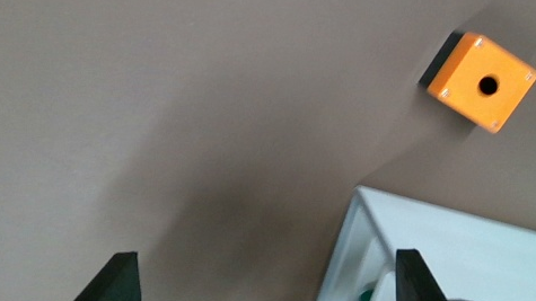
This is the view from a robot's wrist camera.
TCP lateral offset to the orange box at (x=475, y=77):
Right 19.2 cm.
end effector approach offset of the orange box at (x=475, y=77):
27.4 cm.
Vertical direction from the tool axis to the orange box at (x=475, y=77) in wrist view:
Up.
